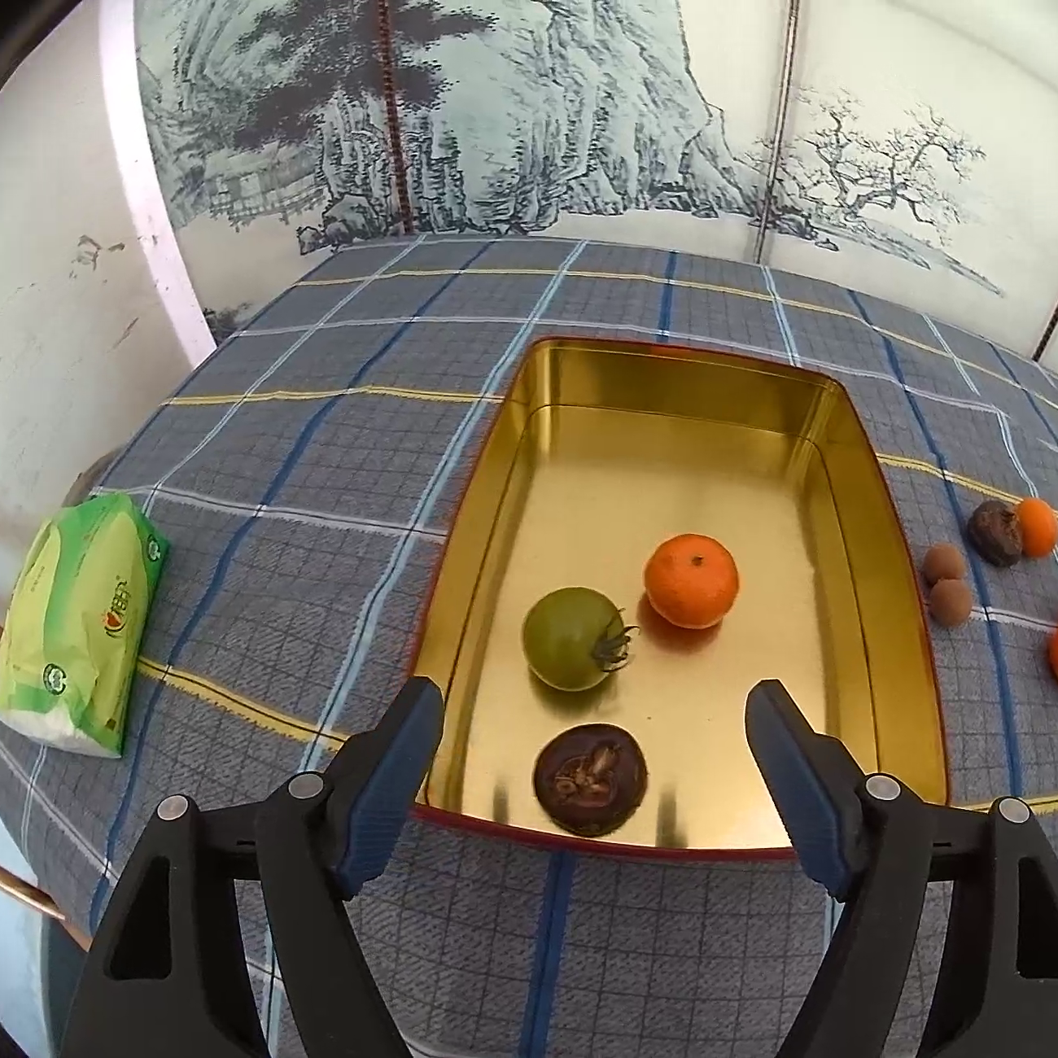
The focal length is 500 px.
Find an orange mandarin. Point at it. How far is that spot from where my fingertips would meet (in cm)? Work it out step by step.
Where the fingertips would meet: pixel (590, 680), depth: about 13.1 cm
Orange mandarin: pixel (690, 580), depth: about 18.8 cm
Ahead = object depth - fingertip depth = 18.8 - 13.1 = 5.7 cm
Right of the fingertips: about 3.8 cm
Down from the fingertips: about -2.3 cm
Total distance = sqrt(ahead^2 + right^2 + down^2) = sqrt(5.7^2 + 3.8^2 + (-2.3)^2) = 7.2 cm
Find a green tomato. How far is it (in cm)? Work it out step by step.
Location: (574, 640)
Opposite edges: (530, 672), (616, 607)
Span in pixels = sqrt((616 - 530)^2 + (672 - 607)^2) = 108 px
True span: about 3.8 cm
Depth = focal length * true span / span in pixels = 500 * 3.8 / 108 = 17.6 cm
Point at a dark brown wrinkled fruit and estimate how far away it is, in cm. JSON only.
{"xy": [591, 780], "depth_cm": 14.6}
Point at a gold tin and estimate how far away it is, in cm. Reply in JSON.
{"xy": [859, 522], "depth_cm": 21.9}
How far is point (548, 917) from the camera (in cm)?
13.7
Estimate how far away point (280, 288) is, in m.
0.640
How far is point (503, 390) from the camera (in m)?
0.304
